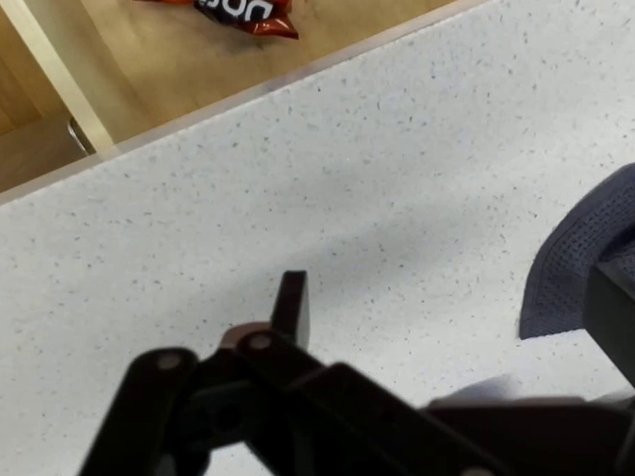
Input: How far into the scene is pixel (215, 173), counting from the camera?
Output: That's 27.4 cm.
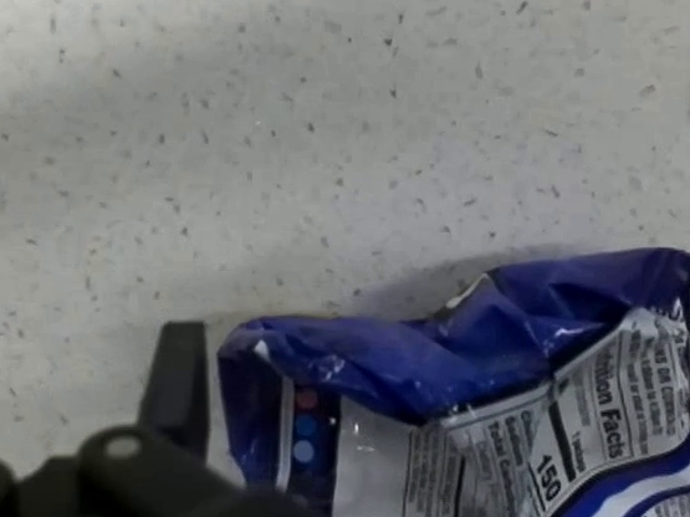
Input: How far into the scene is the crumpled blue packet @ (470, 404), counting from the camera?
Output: That's 20.0 cm.
